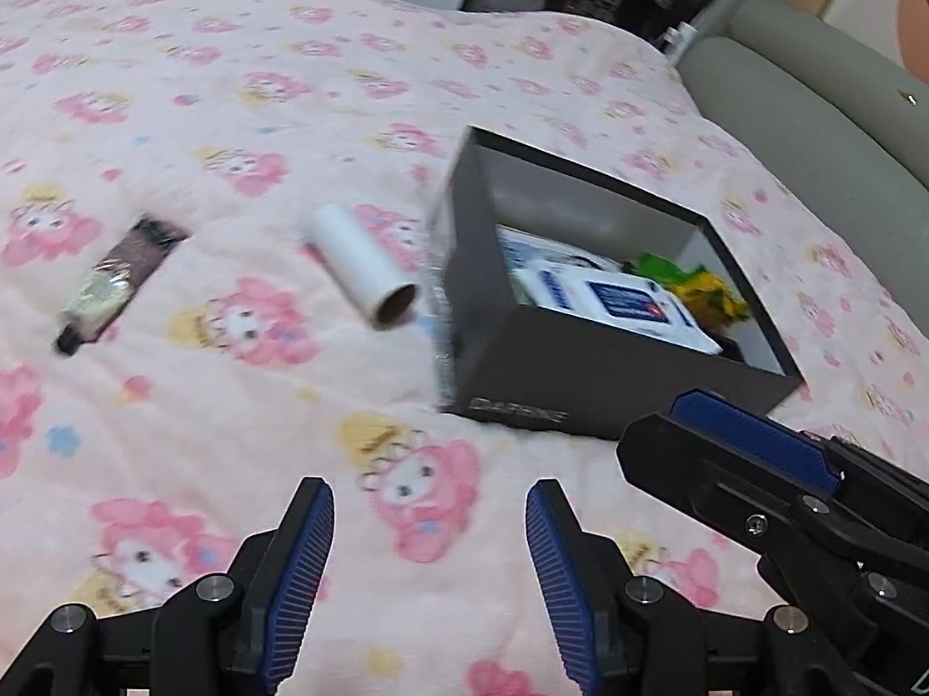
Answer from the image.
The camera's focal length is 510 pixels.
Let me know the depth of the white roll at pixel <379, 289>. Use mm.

355mm, roughly.

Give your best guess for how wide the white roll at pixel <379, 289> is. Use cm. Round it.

Somewhere near 4cm.

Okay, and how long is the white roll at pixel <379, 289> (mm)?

Roughly 105mm at its longest.

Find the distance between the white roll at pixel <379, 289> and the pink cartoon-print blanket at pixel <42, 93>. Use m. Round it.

Just about 0.50m.

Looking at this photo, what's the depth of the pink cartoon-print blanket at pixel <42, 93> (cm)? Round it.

Close to 41cm.

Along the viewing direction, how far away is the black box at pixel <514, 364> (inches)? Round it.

About 12in from the camera.

